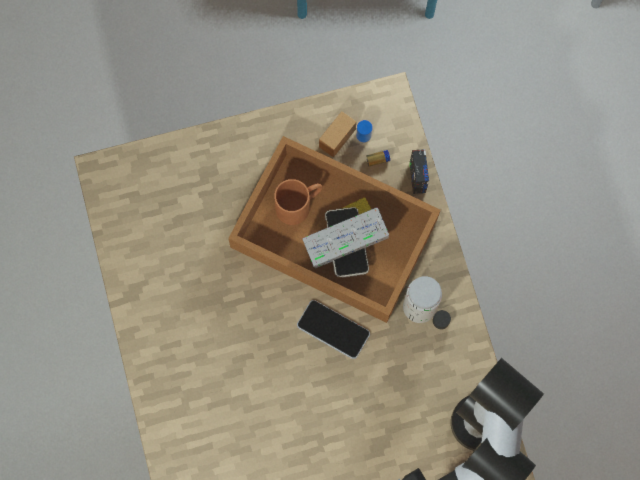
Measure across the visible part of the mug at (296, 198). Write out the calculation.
True span ≈ 9.4 cm
Endpoints: (292, 224), (299, 181)
Span in pixels = √((299 − 292)² + (224 − 181)²) = 44 px
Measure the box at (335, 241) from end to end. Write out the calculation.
True span ≈ 17.0 cm
Endpoints: (308, 253), (383, 222)
Span in pixels = √((383 − 308)² + (253 − 222)²) = 81 px
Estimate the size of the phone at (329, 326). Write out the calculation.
True span ≈ 14.8 cm
Endpoints: (303, 312), (363, 346)
Span in pixels = √((363 − 303)² + (346 − 312)²) = 69 px
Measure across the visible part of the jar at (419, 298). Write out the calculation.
True span ≈ 6.8 cm
Endpoints: (407, 293), (437, 306)
Span in pixels = √((437 − 407)² + (306 − 293)²) = 33 px
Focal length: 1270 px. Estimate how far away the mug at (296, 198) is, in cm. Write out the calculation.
Depth = focal length × true span / span in pixels = 1270 × 9.4 / 44 = 271.3 cm
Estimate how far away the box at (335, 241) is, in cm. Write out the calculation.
Depth = focal length × true span / span in pixels = 1270 × 17.0 / 81 = 266.5 cm
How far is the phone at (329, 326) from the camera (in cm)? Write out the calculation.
Depth = focal length × true span / span in pixels = 1270 × 14.8 / 69 = 272.4 cm
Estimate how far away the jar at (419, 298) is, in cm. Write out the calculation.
Depth = focal length × true span / span in pixels = 1270 × 6.8 / 33 = 261.7 cm
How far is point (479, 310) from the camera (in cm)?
275.2
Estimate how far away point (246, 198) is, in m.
2.82
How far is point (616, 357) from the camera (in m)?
3.51
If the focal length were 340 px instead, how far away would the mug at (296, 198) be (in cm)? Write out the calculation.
Depth = focal length × true span / span in pixels = 340 × 9.4 / 44 = 72.6 cm
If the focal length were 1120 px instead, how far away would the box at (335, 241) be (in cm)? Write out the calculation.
Depth = focal length × true span / span in pixels = 1120 × 17.0 / 81 = 235.1 cm
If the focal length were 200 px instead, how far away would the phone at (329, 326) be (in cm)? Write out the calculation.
Depth = focal length × true span / span in pixels = 200 × 14.8 / 69 = 42.9 cm
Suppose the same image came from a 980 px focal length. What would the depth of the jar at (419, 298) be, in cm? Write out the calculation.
Depth = focal length × true span / span in pixels = 980 × 6.8 / 33 = 201.9 cm
